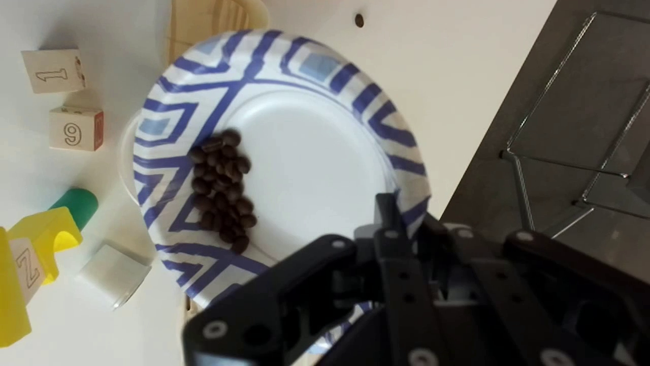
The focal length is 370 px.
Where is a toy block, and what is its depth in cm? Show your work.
Pixel: (53, 65)
Edge pixels: (52, 50), (55, 92)
Apparent size = √((55 - 52)² + (92 - 50)²) = 42 px
Actual size ≈ 3.0 cm
Depth = focal length · actual size / apparent size = 370 · 3.0 / 42 = 26.4 cm
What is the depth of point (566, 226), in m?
1.670
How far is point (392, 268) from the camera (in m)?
0.103
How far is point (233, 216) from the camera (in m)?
0.221
